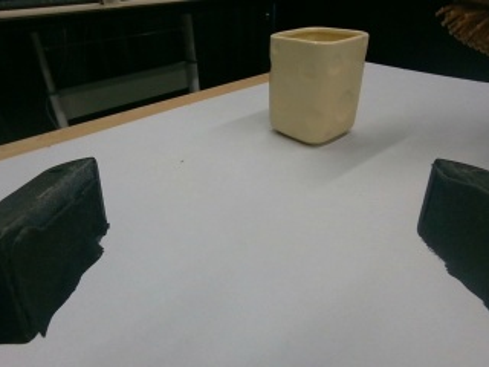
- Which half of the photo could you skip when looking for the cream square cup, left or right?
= left
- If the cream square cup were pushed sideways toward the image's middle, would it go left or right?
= left
